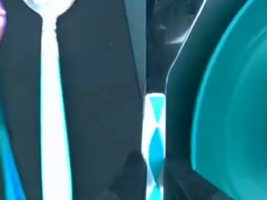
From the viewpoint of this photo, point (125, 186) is 8 cm away.
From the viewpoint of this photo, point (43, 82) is 19 cm away.
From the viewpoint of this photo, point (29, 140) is 19 cm away.
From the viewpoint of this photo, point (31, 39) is 19 cm away.
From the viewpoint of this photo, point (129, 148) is 21 cm away.
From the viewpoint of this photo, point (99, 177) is 20 cm away.
